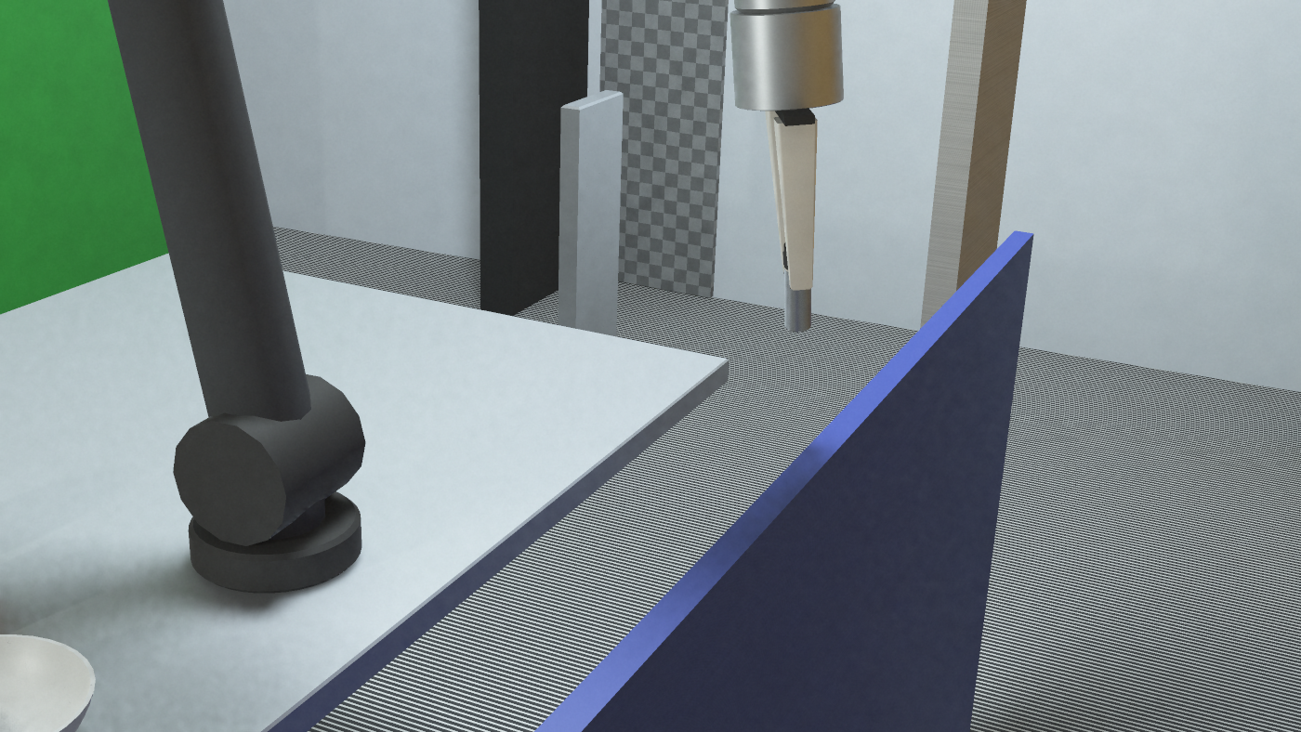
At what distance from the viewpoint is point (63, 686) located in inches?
42.09

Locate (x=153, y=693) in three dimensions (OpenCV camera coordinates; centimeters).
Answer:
(-35.6, 23.5, 111.4)

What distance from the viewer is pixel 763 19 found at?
97.0 cm

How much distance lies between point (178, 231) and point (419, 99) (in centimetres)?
326.3

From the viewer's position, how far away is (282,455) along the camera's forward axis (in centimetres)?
121.5

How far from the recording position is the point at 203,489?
1.241 metres

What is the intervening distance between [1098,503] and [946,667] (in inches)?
63.69

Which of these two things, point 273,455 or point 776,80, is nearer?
point 776,80

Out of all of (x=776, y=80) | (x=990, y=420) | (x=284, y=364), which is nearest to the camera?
(x=776, y=80)

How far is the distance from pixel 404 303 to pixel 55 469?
563 mm

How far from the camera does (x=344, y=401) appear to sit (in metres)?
1.300

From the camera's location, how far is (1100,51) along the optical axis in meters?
3.637

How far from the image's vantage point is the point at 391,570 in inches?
50.89

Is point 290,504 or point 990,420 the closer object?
point 290,504

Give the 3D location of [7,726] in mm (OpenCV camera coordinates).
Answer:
(-440, 247, 1062)

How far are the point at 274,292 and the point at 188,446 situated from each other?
14.2cm

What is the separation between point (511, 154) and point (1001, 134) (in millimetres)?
2117

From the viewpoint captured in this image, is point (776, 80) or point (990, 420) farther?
point (990, 420)

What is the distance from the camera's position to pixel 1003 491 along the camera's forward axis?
3142 millimetres

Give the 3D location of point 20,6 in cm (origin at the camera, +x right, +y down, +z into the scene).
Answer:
(-110.8, -63.2, 273.3)

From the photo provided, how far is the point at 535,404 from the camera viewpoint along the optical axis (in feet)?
5.367

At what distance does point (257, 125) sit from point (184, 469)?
11.653 feet

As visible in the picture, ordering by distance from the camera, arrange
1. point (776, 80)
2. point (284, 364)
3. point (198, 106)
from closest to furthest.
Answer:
point (776, 80) → point (198, 106) → point (284, 364)
